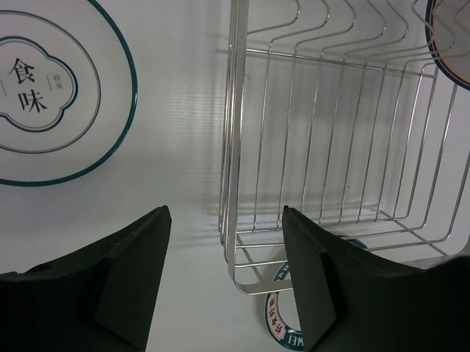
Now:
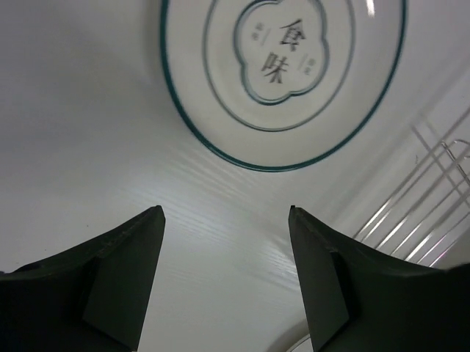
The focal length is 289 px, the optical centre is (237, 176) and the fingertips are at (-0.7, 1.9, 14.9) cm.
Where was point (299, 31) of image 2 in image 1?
[24, 65]
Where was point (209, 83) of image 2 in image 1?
out of view
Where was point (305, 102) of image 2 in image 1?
[80, 106]
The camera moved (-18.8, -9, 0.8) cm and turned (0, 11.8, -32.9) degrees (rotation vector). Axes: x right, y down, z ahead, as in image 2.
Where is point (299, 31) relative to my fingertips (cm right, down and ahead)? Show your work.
In image 1: (24, 65)
Lens distortion: small
Corrected for the turn = (24, 65) rotated by (0, -11.8, 32.9) degrees = (38, -86)
Shift in x = 38 - 299 = -261 px
Pixels from centre = 38 - 237 = -199 px
Depth = (focal length * move right - pixels from centre * move ahead) / shift = (289 * (-18.8) - (-199) * 0.8) / (-261) = (-5433.2 - (-159.2)) / (-261) = -5274 / (-261) = 20.2 cm
Right of the camera ≈ 4.4 cm
Down from the camera ≈ -10.3 cm
Offset = (right, down, depth) - fingertips = (4.4, -10.3, 20.2) - (-0.7, 1.9, 14.9) = (5.1, -12.2, 5.3) cm
Between the fingers? no
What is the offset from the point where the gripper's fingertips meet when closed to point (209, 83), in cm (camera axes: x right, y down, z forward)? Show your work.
In image 1: out of view, so can't triangulate
Estimated depth ≈ 19.4 cm
Right of the camera = (x - centre x) * depth / focal length = (209 - 237) * 19.4 / 289 = -1.9 cm
Down from the camera = (y - centre y) * depth / focal length = (83 - 176) * 19.4 / 289 = -6.2 cm
Offset = (right, down, depth) - fingertips = (-1.9, -6.2, 19.4) - (-0.7, 1.9, 14.9) = (-1.2, -8.1, 4.5) cm
Between the fingers? no
